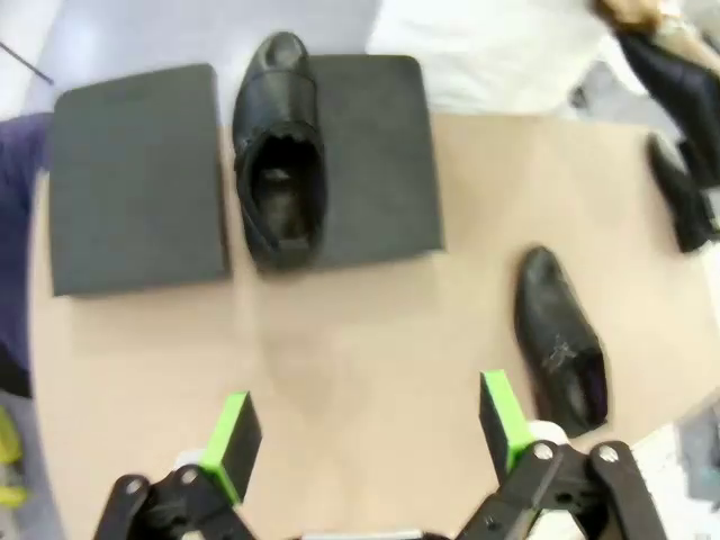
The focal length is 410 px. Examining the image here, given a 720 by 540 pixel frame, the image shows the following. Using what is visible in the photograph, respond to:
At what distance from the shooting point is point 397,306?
0.498 metres

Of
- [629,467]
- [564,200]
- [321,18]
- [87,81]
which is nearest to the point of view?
[629,467]

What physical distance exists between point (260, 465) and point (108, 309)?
0.261 metres

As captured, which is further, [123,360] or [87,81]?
[87,81]

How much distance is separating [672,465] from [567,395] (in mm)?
597

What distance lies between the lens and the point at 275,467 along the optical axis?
1.393ft

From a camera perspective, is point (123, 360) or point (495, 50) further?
point (495, 50)

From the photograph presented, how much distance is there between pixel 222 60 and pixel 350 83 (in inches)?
61.15

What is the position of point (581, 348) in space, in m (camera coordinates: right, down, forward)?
(0.259, 0.084, 0.432)

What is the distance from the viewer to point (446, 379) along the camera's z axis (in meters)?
0.486

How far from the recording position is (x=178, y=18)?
1.634 meters

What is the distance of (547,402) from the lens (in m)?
0.468

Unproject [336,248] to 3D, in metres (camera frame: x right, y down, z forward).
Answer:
(-0.028, -0.031, 0.431)

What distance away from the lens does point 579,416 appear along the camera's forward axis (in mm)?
423

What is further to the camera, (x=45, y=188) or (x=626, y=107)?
(x=626, y=107)

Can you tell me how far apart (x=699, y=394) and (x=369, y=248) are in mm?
703

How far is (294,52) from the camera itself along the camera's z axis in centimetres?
38.7

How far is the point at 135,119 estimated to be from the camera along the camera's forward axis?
14.91 inches

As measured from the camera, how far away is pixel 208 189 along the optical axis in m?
0.401

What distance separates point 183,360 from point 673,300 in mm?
797

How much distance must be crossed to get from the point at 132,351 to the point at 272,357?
0.566 feet

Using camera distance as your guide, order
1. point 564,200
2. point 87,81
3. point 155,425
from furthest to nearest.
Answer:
point 87,81
point 564,200
point 155,425

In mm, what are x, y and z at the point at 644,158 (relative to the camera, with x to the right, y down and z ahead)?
(570, -242, 663)
